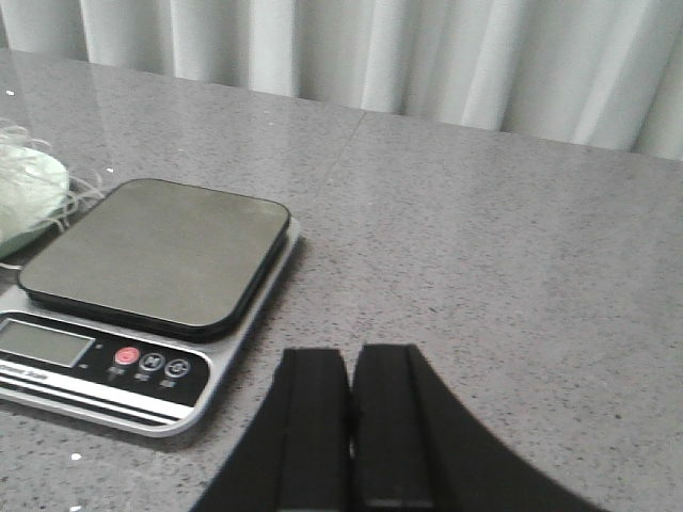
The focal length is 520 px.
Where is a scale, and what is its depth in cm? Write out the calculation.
Pixel: (126, 320)
Opposite edges: (22, 270), (249, 329)
Size in pixels = sqrt((249 - 22)^2 + (329 - 270)^2) = 235 px
True size ≈ 14.0 cm
Distance from the camera = focal length * true size / size in pixels = 520 * 14.0 / 235 = 31.0 cm
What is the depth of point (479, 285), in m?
0.405
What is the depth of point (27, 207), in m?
0.393
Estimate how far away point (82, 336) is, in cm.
30.0
